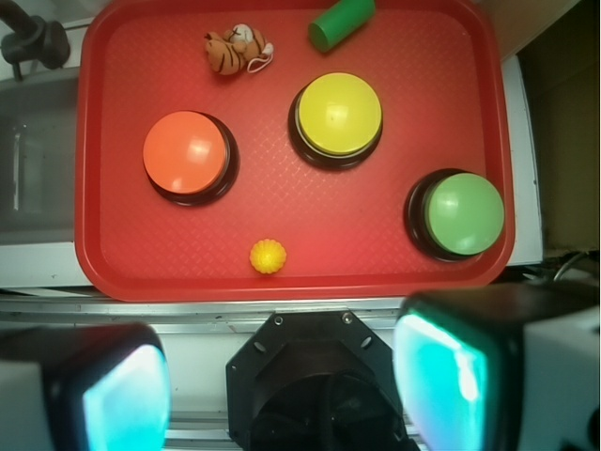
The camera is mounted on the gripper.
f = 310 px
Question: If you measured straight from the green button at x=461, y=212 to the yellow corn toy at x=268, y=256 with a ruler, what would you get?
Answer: Around 16.4 centimeters

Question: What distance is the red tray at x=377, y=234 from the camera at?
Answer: Around 28.3 centimeters

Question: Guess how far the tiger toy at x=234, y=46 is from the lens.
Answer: Around 25.5 centimeters

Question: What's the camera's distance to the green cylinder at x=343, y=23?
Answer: Around 26.5 centimeters

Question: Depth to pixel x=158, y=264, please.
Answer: Around 27.7 centimeters

